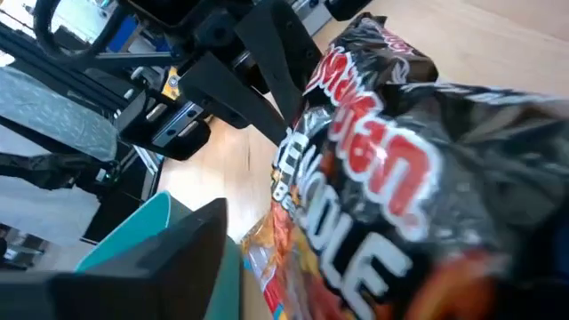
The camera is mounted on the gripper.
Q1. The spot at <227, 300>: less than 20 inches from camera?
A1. yes

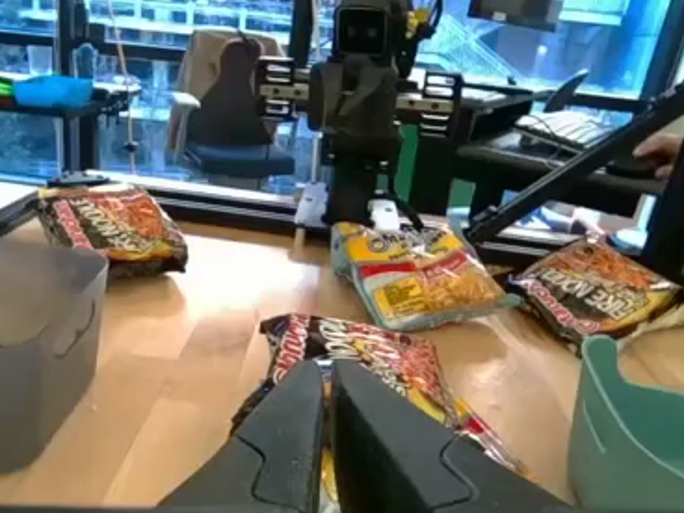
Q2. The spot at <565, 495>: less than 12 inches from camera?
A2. no

